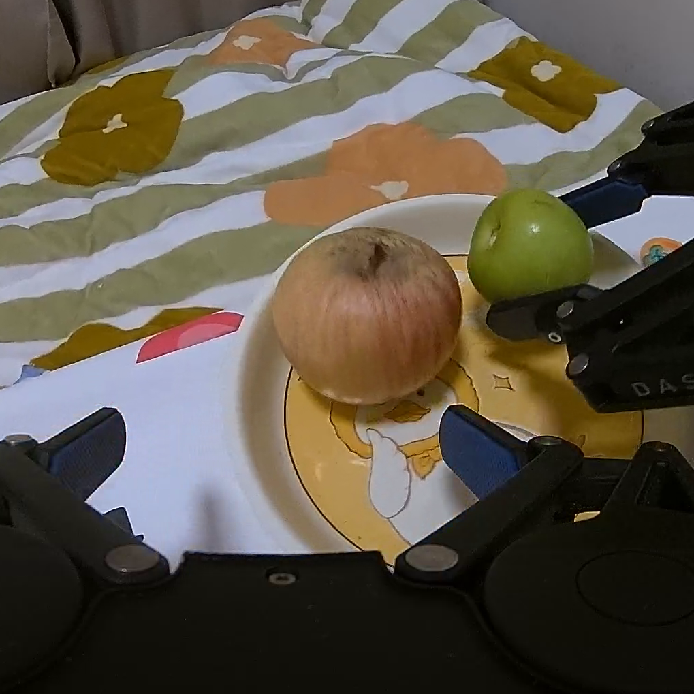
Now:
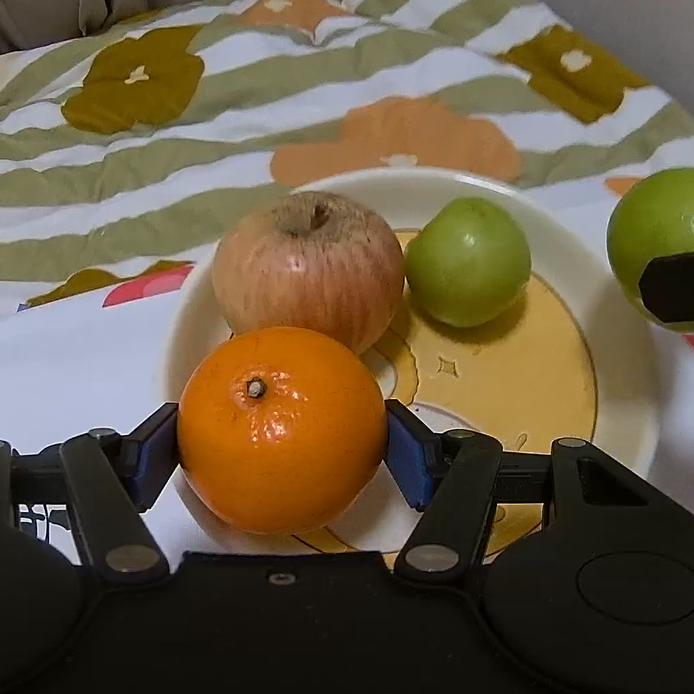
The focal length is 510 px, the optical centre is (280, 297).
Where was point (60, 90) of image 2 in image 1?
[36, 144]
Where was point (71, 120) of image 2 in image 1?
[52, 174]
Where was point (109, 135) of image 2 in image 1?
[93, 186]
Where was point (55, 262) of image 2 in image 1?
[53, 319]
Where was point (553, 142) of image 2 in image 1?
[535, 153]
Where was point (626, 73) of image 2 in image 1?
[595, 79]
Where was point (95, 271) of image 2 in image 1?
[98, 325]
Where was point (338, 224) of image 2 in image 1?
[400, 260]
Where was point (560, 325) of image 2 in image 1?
hidden
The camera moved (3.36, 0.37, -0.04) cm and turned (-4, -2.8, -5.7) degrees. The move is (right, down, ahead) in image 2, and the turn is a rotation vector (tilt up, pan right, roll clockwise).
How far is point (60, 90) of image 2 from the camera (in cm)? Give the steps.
Same point in image 1: (36, 144)
Lens distortion: too large to triangulate
Depth by eye ≈ 82.2 cm
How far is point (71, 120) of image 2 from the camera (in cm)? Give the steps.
Same point in image 1: (52, 174)
Lens distortion: too large to triangulate
Depth by eye ≈ 73.5 cm
